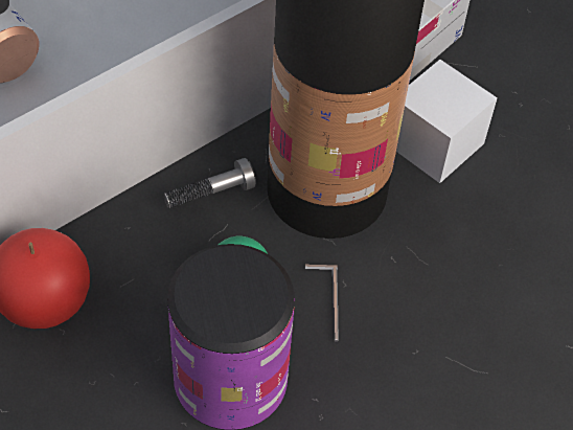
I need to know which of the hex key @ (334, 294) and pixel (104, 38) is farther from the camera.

Pixel (104, 38).

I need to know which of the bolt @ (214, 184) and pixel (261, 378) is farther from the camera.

The bolt @ (214, 184).

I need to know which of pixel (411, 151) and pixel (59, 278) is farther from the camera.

Pixel (411, 151).

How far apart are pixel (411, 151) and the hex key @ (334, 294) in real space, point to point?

About 13 centimeters.

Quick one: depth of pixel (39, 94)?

About 90 centimeters.

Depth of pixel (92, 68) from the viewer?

About 92 centimeters.

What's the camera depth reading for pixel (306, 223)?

About 83 centimeters.

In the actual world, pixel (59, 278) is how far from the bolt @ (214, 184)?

About 15 centimeters.

